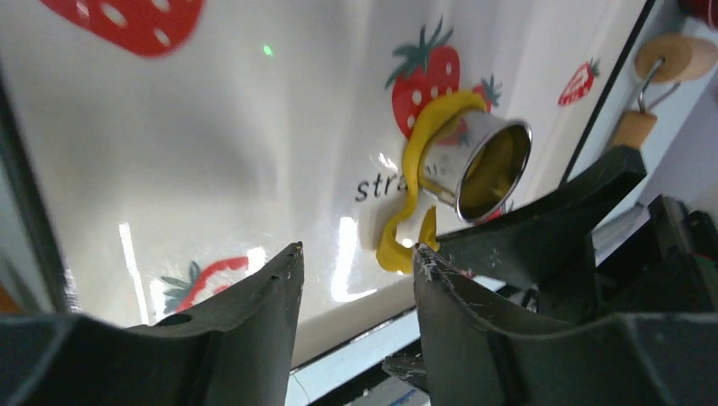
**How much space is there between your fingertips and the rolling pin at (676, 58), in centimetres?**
34.1 cm away.

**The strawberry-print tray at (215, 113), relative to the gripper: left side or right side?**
I'm going with left.

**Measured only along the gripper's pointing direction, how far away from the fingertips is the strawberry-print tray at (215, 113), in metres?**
Close to 0.021 m.

